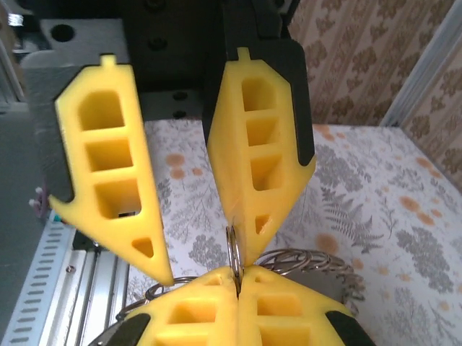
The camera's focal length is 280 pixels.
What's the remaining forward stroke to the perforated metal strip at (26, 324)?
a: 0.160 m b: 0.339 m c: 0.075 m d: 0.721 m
a: 0.160 m

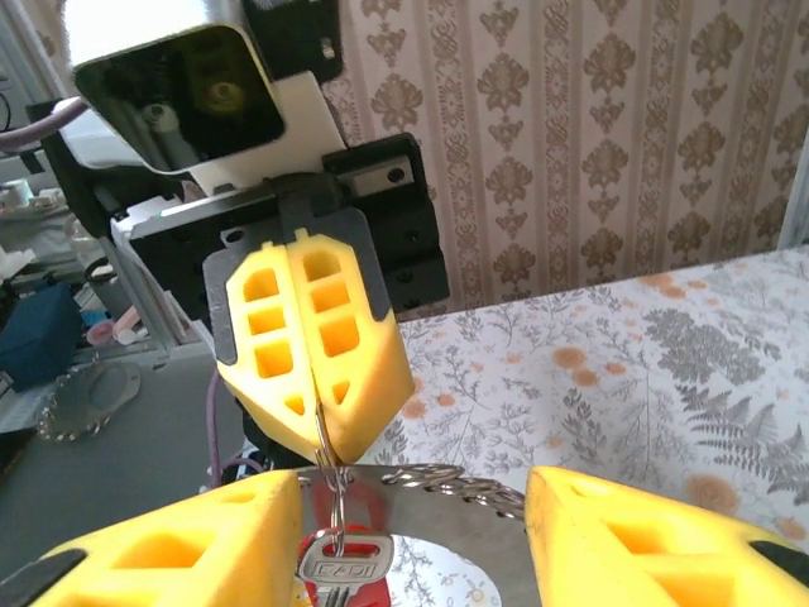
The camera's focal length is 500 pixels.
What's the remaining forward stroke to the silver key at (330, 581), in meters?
0.017 m

